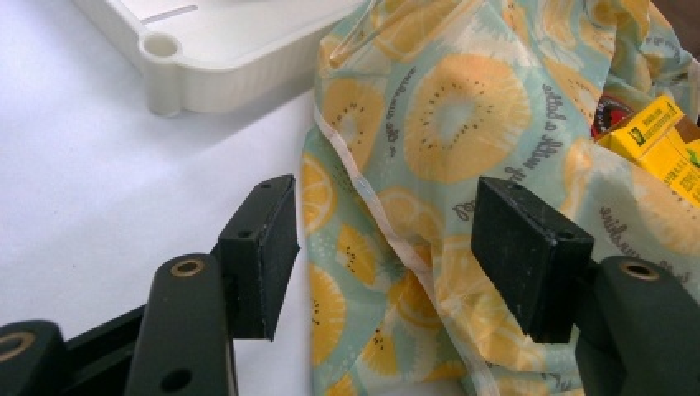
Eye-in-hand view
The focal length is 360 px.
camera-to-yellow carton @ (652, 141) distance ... 5 inches
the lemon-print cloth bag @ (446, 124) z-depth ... 5 inches
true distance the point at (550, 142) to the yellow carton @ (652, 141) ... 2 inches
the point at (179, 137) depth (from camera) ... 7 inches
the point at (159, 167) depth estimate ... 7 inches
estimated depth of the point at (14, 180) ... 6 inches
